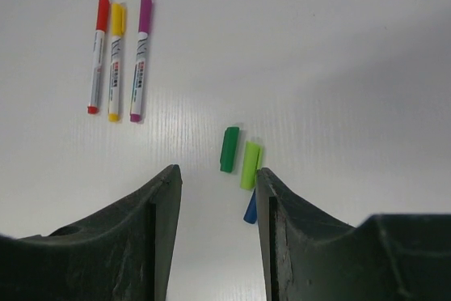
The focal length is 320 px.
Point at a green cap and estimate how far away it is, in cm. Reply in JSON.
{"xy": [230, 137], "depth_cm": 28.7}
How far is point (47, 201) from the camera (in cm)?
36.8
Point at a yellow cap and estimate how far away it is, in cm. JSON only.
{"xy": [117, 10], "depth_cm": 36.8}
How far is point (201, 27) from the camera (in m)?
0.328
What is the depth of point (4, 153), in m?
0.412
